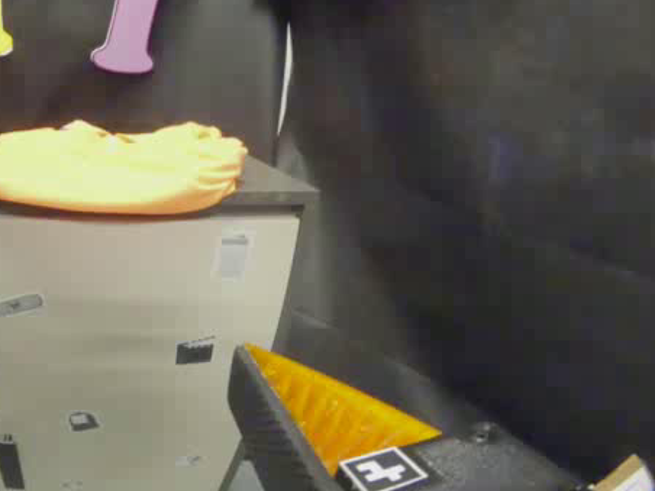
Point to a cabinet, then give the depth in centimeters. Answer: [121, 370], 43.3 cm
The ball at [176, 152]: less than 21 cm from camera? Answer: I can't tell, because I don't see any ball.
